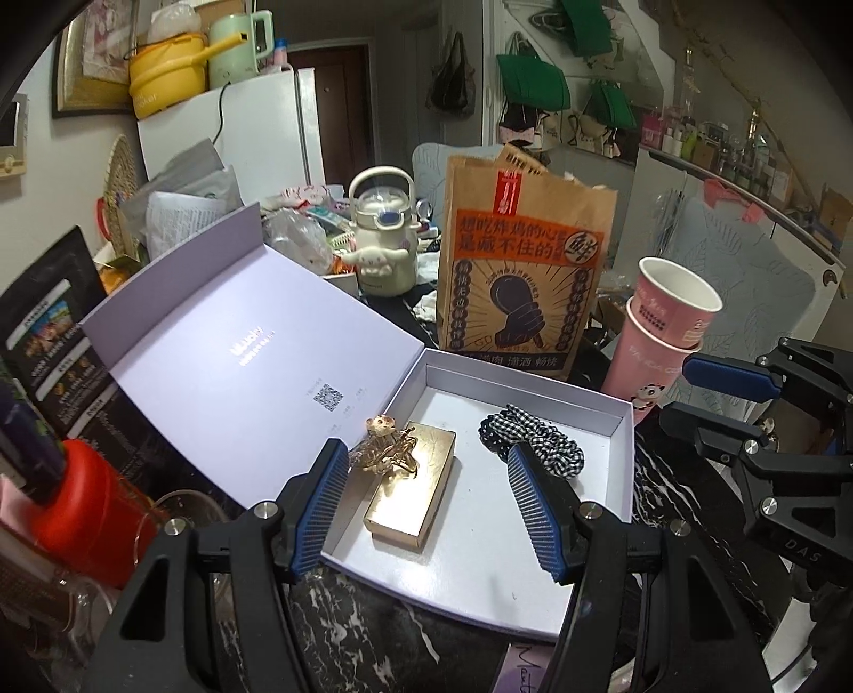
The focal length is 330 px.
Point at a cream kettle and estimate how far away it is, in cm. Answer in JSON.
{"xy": [381, 235], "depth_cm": 42.2}
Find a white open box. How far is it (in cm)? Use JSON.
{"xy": [533, 603], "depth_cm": 19.7}
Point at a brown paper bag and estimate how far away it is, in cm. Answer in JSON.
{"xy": [525, 267], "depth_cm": 27.6}
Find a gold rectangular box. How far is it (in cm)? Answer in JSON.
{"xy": [413, 493], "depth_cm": 23.7}
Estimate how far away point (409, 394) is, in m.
0.320
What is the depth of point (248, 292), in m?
0.282
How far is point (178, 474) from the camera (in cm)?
25.0
